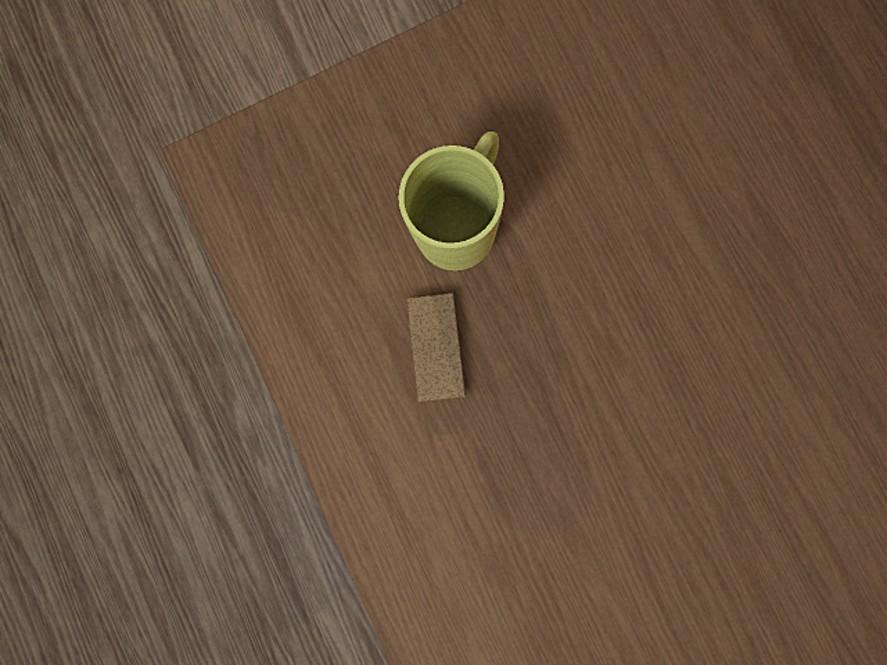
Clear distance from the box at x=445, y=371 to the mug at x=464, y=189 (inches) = 0.8
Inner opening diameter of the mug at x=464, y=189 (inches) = 2.5
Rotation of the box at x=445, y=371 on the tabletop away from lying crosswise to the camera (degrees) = 83
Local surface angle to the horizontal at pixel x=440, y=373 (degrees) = 0
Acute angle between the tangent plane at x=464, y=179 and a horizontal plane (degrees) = 88
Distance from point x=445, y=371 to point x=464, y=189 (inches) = 5.7
